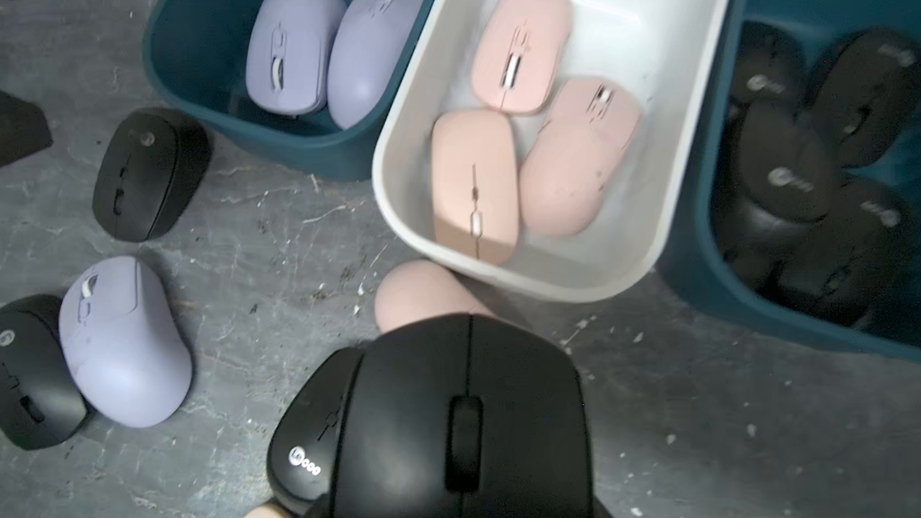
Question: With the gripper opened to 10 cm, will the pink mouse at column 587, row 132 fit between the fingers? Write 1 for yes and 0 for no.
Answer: 1

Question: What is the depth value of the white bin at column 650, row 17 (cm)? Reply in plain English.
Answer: The white bin at column 650, row 17 sits 26.2 cm from the camera.

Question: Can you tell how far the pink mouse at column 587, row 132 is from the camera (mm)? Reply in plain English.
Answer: The pink mouse at column 587, row 132 is at a depth of 227 mm.

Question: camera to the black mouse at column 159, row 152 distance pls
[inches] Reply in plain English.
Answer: The distance between the lens and the black mouse at column 159, row 152 is 9.8 in.

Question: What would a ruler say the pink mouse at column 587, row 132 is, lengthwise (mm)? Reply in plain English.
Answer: Lengthwise, the pink mouse at column 587, row 132 comes in at around 108 mm.

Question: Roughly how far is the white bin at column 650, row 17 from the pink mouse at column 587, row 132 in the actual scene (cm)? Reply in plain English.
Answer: A string stretched from the white bin at column 650, row 17 to the pink mouse at column 587, row 132 would measure 11.2 cm.

